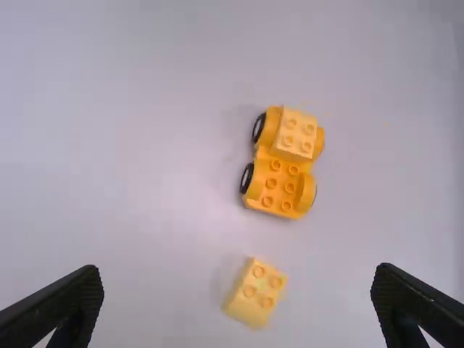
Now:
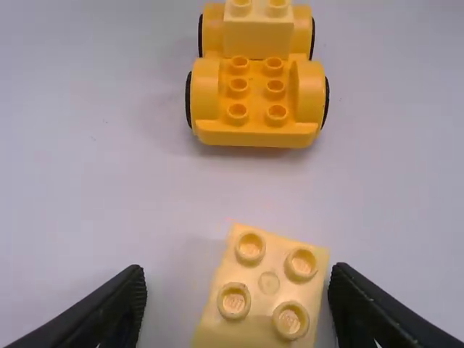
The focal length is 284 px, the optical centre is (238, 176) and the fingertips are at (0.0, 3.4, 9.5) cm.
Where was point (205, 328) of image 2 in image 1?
[238, 297]
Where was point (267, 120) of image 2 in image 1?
[281, 208]
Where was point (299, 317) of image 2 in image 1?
[270, 301]
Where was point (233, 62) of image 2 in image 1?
[273, 164]
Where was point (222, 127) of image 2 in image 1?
[259, 206]
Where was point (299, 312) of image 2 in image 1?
[271, 300]
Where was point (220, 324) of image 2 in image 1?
[243, 297]
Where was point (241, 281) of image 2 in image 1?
[254, 285]
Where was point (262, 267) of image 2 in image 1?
[262, 280]
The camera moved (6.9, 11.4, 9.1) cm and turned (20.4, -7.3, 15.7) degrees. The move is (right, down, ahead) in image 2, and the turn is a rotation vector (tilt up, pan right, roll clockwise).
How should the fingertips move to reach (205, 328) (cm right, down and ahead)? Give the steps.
Same point in image 1: (238, 297)
Lens distortion: small
Without the rotation = (238, 297) rotated by (-20.4, 7.3, -15.7) degrees = (338, 436)
Parallax in x = 338 - 205 = 133 px
Pixels from centre = 338 - 238 = 100 px
Depth = (focal length · move right - pixels from centre · move ahead) / parallax = (284 · 6.9 - 100 · 9.1) / 133 = (1959.6 - 910) / 133 = 1049.6 / 133 = 7.9 cm
Right of the camera = (x - centre x) · depth / focal length = (205 - 238) · 7.9 / 284 = -0.9 cm
Down from the camera = (y - centre y) · depth / focal length = (328 - 176) · 7.9 / 284 = 4.2 cm
Offset = (right, down, depth) - fingertips = (-0.9, 4.2, 7.9) - (0.0, 3.4, 9.5) = (-0.9, 0.8, -1.6) cm
Would closing now pinch that exact spot? yes
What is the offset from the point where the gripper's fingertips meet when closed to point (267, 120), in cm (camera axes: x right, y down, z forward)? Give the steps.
Same point in image 1: (281, 208)
Lens distortion: small
Without the rotation = (281, 208) rotated by (-20.4, 7.3, -15.7) degrees = (349, 300)
Parallax in y = 300 - 120 = 180 px
Pixels from centre = 300 - 176 = 124 px
Depth = (focal length · move down - pixels from centre · move ahead) / parallax = (284 · 11.4 - 124 · 9.1) / 180 = (3237.6 - 1128.4) / 180 = 2109.2 / 180 = 11.7 cm
Right of the camera = (x - centre x) · depth / focal length = (267 - 238) · 11.7 / 284 = 1.2 cm
Down from the camera = (y - centre y) · depth / focal length = (120 - 176) · 11.7 / 284 = -2.3 cm
Offset = (right, down, depth) - fingertips = (1.2, -2.3, 11.7) - (0.0, 3.4, 9.5) = (1.2, -5.7, 2.2) cm
Would closing now pinch that exact spot? no
